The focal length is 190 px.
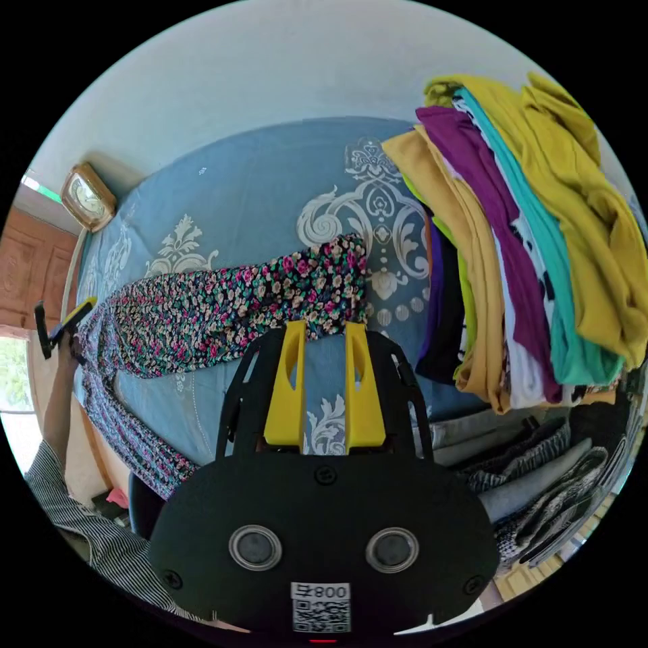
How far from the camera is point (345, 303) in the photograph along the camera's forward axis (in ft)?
0.592

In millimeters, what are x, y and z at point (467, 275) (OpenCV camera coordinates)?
(97, -36, 102)

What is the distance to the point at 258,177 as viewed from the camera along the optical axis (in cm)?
21.9

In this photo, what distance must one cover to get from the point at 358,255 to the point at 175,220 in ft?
1.083

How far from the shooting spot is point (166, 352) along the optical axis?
22.0 cm

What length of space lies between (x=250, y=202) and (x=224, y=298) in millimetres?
141

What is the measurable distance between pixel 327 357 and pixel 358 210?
6.79 inches

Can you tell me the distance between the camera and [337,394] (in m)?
0.182

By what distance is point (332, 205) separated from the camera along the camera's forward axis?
200 millimetres

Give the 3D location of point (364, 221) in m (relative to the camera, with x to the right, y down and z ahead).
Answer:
(0.048, -0.124, 0.194)

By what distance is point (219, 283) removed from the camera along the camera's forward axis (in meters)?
0.208

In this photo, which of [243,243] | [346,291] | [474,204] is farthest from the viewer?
[243,243]

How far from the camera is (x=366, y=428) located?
0.063 metres

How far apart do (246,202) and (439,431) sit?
356mm

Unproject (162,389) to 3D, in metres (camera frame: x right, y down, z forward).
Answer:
(-0.251, 0.094, 0.223)

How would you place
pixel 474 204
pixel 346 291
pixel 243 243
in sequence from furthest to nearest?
pixel 243 243 → pixel 346 291 → pixel 474 204

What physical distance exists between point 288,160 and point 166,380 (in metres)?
0.379

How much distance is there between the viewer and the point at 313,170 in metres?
0.207

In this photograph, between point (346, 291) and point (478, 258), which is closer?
point (478, 258)

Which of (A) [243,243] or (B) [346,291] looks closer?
(B) [346,291]

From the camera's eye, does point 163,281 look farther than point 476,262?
Yes

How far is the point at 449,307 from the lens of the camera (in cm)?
12.4
